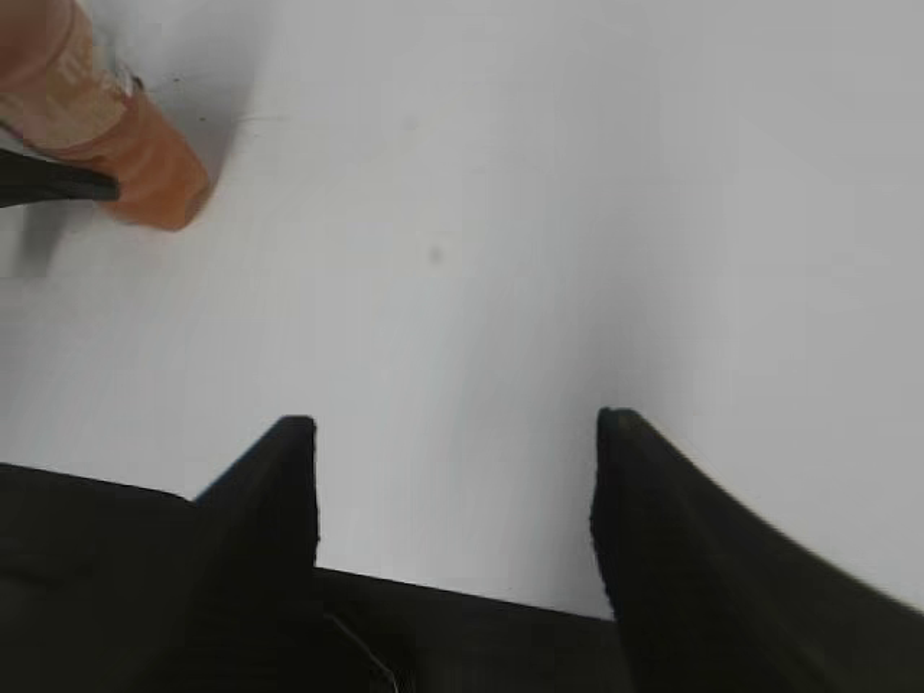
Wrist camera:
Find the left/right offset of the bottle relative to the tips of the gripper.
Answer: For the bottle: 6.2 in to the left.
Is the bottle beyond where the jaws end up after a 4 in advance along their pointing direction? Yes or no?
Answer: Yes.
